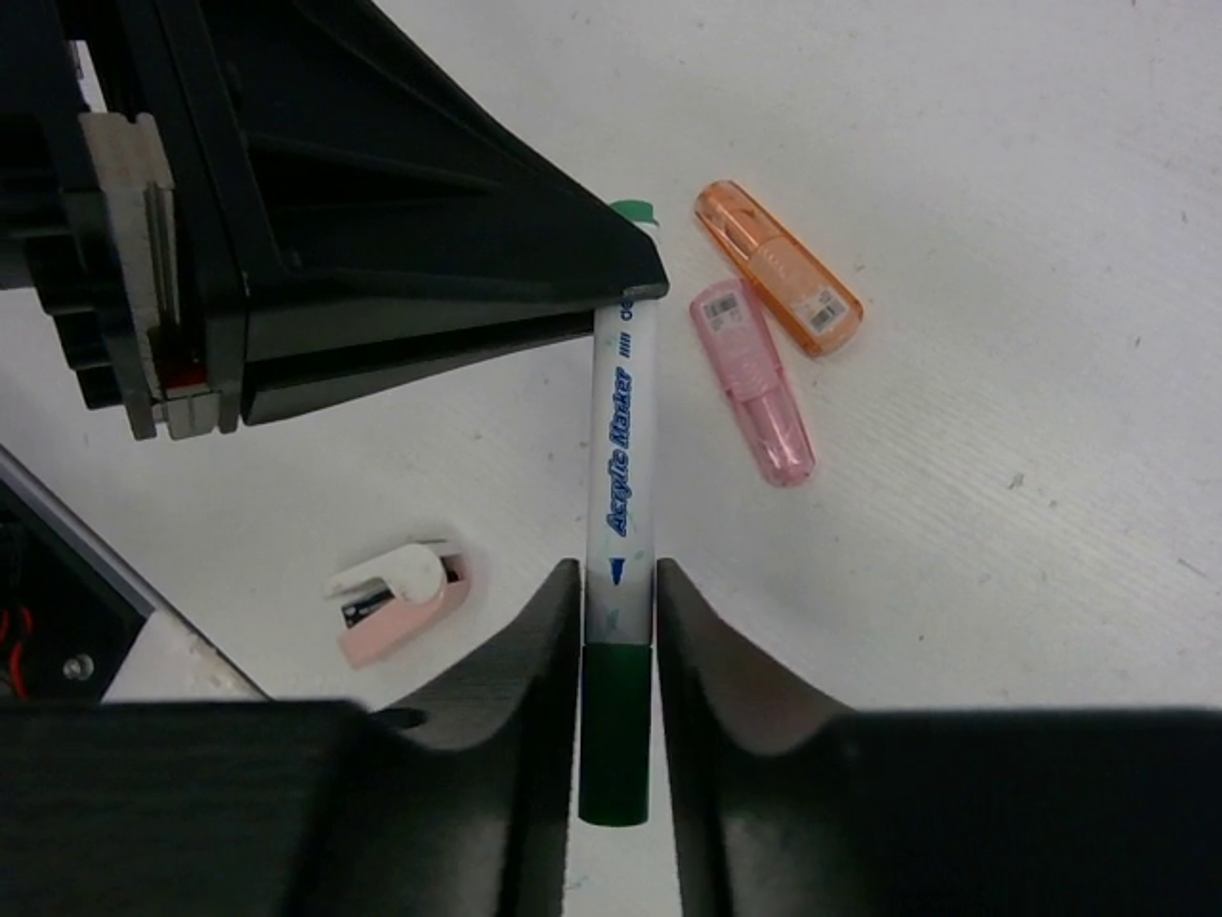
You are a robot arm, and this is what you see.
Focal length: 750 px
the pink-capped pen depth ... 29.6 cm
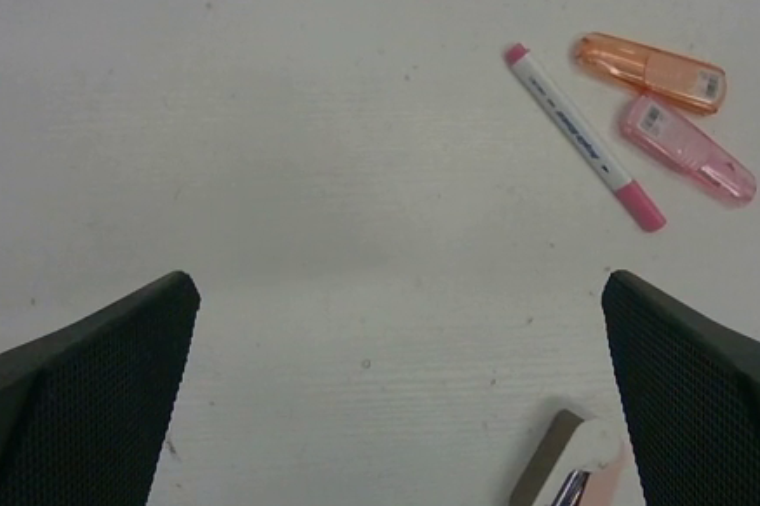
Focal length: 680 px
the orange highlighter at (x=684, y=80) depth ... 35.9 cm
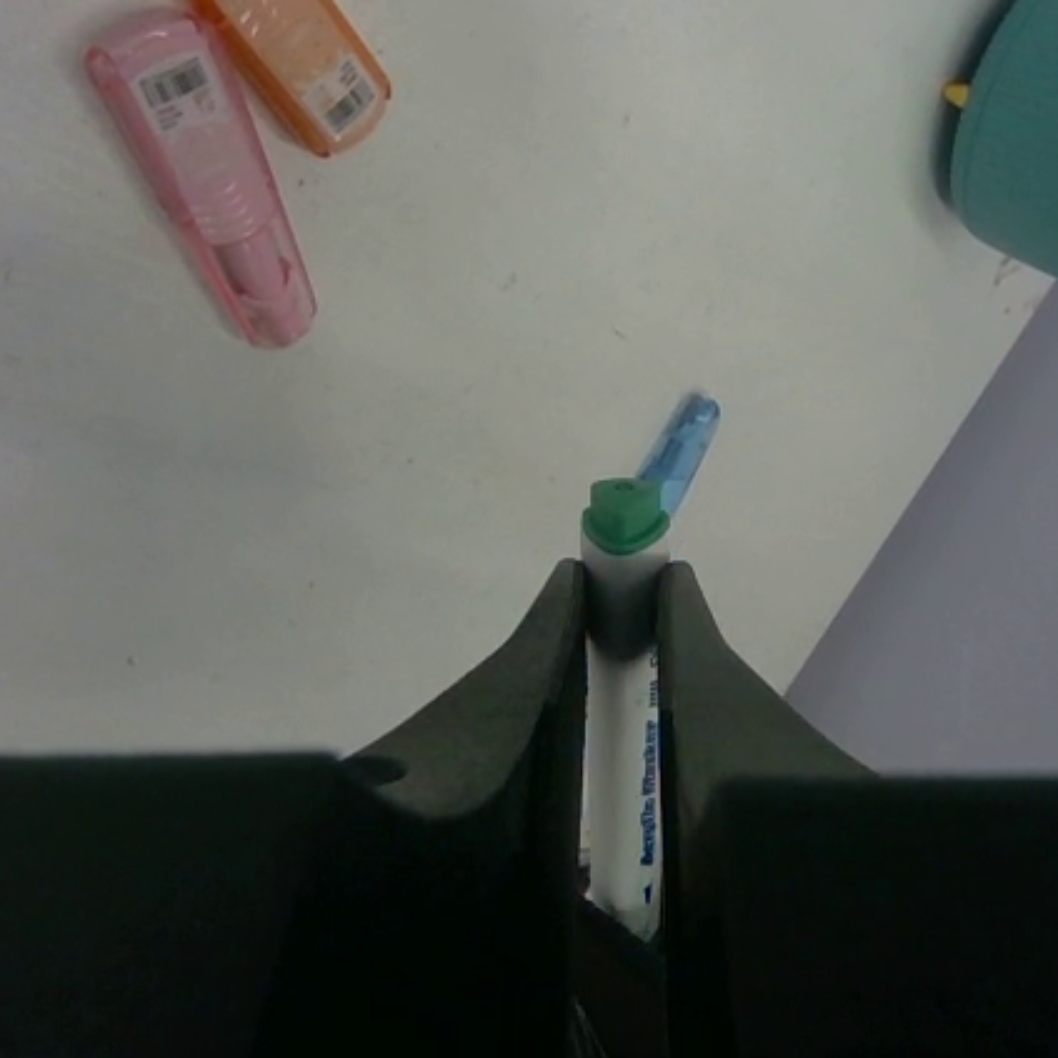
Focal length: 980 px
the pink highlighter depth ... 20.0 cm
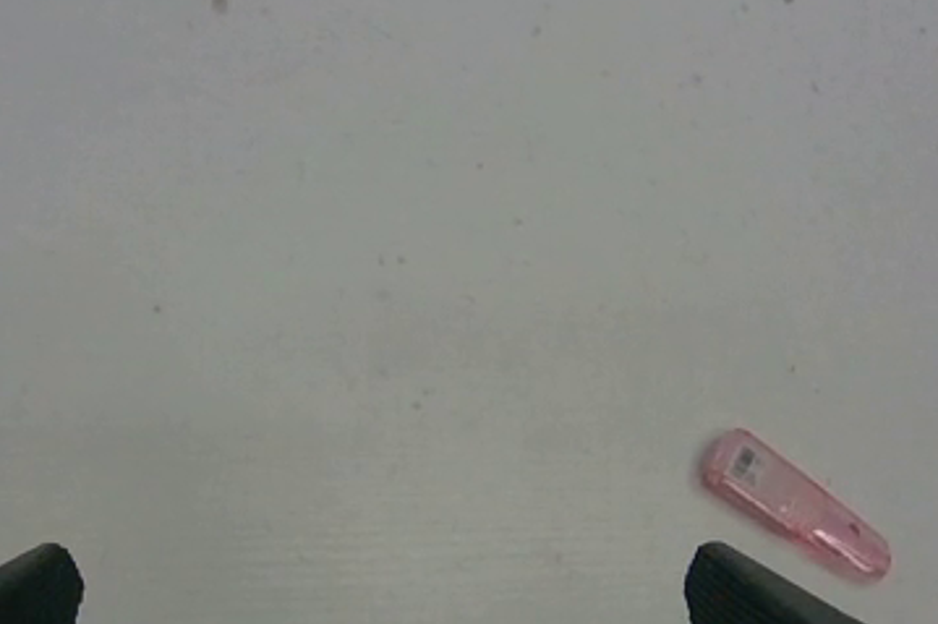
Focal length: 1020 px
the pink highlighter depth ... 39.4 cm
